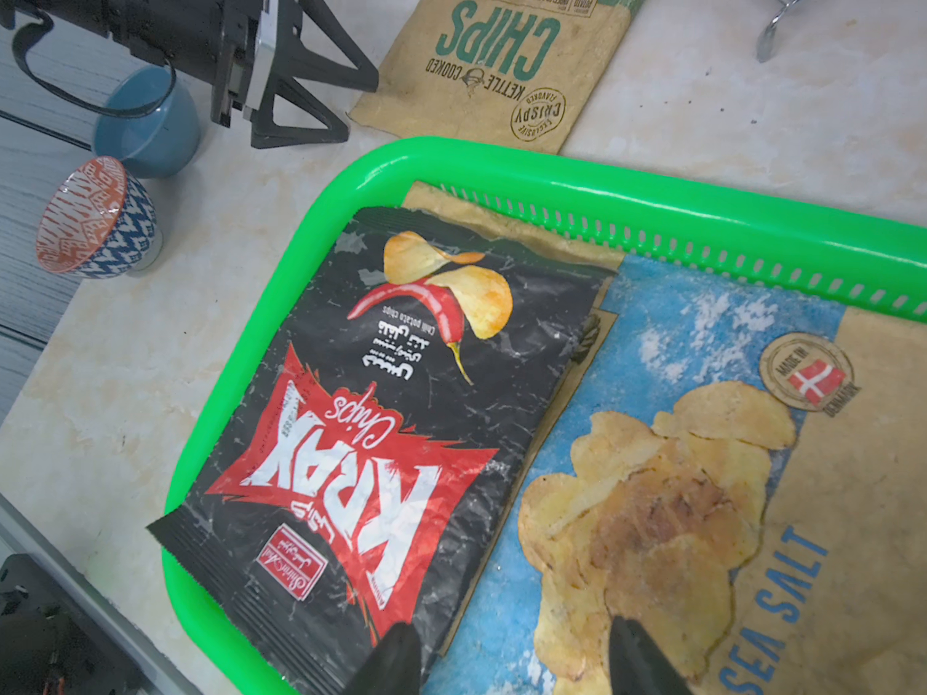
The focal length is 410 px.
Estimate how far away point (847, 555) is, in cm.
12.7
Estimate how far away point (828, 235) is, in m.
0.15
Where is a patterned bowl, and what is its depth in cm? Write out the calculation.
Position in the image: (95, 239)
Endpoints: (37, 233), (153, 205)
Size in the image = √((153 - 37)² + (233 - 205)²) = 119 px
True size ≈ 11.8 cm
Distance = focal length · true size / size in the image = 410 · 11.8 / 119 = 40.7 cm
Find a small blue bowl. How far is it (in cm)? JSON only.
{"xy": [152, 142], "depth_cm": 40.7}
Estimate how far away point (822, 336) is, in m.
0.15
